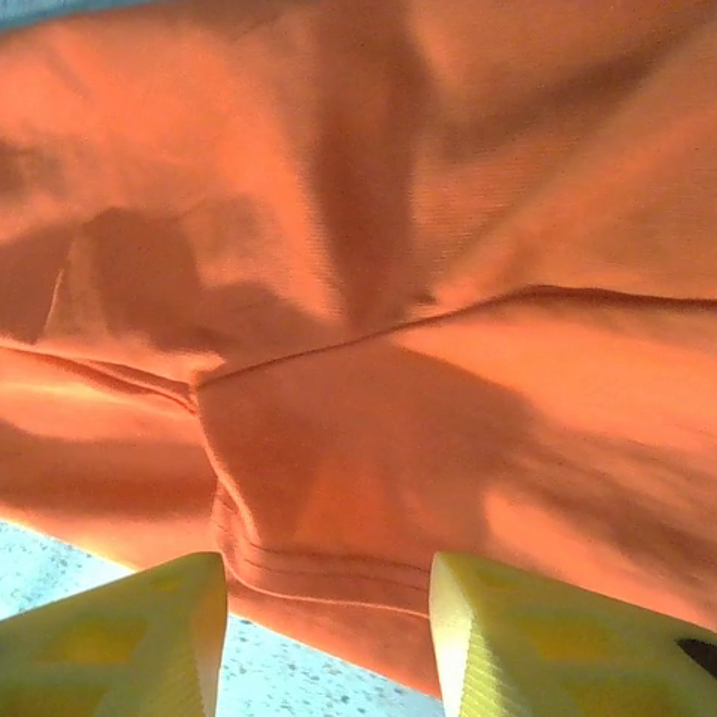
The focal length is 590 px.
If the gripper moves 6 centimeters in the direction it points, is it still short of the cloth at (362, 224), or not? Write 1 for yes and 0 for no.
1

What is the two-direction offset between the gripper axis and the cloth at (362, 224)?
Right: 0.010 meters; up: 0.035 meters

